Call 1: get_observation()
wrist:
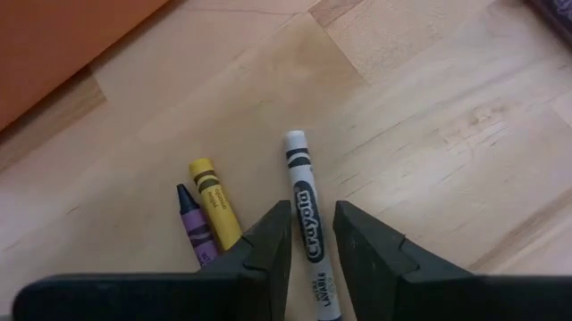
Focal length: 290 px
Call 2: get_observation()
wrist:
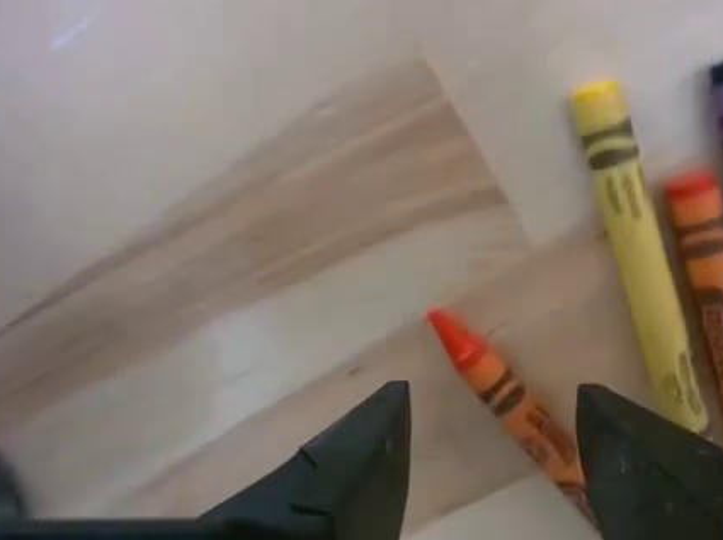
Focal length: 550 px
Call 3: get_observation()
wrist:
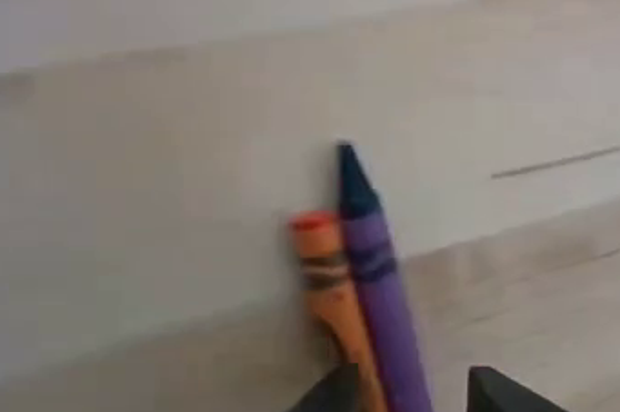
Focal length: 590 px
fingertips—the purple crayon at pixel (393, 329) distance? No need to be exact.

about 13 mm

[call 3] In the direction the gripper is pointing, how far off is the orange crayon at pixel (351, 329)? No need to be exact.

about 6 mm

